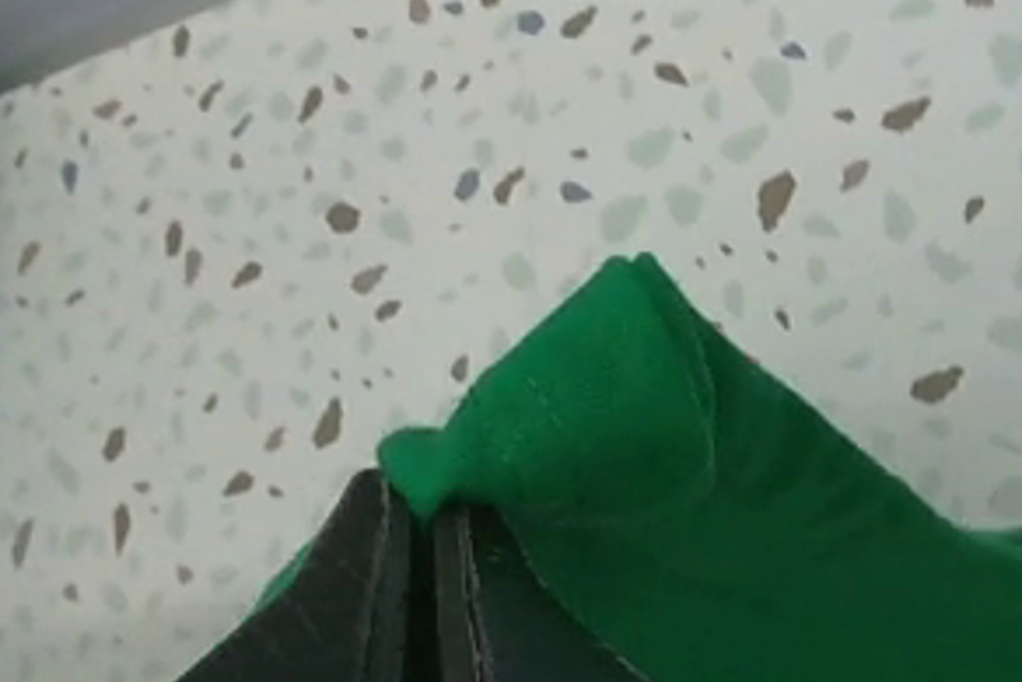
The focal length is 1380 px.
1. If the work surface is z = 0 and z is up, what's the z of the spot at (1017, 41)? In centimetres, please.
0.0 centimetres
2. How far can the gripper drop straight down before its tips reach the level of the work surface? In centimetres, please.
37.8 centimetres
